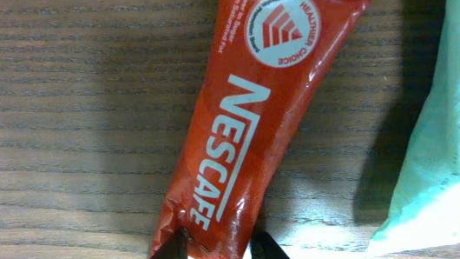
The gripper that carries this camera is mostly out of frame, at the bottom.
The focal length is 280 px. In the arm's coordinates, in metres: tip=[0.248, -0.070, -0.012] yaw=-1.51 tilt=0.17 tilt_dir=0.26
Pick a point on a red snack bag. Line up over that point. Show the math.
Red snack bag: at (283, 29)
Where the gripper would land: (214, 247)
Offset right in the image ≈ 0.016 m
Offset up in the image ≈ 0.067 m
Image right, in the arm's axes = (cos(yaw), sin(yaw)) = (cos(-1.51), sin(-1.51)) = (0.061, -0.998)
Image up, in the arm's axes = (-sin(yaw), cos(yaw)) = (0.998, 0.061)
Move = offset right × image right + offset up × image up = 0.016 × (0.061, -0.998) + 0.067 × (0.998, 0.061) = (0.068, -0.012) m
Target = tip + move = (0.248, -0.070) + (0.068, -0.012) = (0.316, -0.082) m
Distance to move = √(0.068² + (-0.012)²) = 0.069 m
Lined up before moving (within 0.02 m)? 0.069 ≥ 0.02, so no
